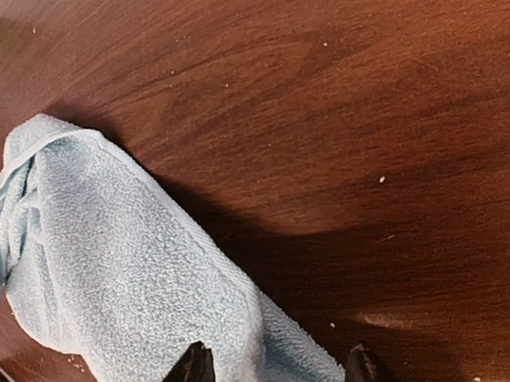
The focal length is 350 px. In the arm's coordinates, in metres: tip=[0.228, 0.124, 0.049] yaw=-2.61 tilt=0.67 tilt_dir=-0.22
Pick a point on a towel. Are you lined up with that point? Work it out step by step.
Towel: pixel (115, 279)
Going straight down, the gripper lands at: (330, 312)
Offset right in the picture ~ -0.090 m
Offset up in the picture ~ 0.007 m
Picture right, in the arm's axes = (cos(yaw), sin(yaw)) = (cos(-2.61), sin(-2.61)) = (-0.862, -0.507)
Picture up, in the arm's axes = (-sin(yaw), cos(yaw)) = (0.507, -0.862)
Move = offset right * picture right + offset up * picture up = -0.090 * (-0.862, -0.507) + 0.007 * (0.507, -0.862) = (0.081, 0.040) m
Goal = tip + move = (0.228, 0.124) + (0.081, 0.040) = (0.309, 0.164) m
Length of the move = sqrt(0.081**2 + 0.040**2) = 0.090 m
Lined up (within 0.02 m)? 0.090 >= 0.02, so no
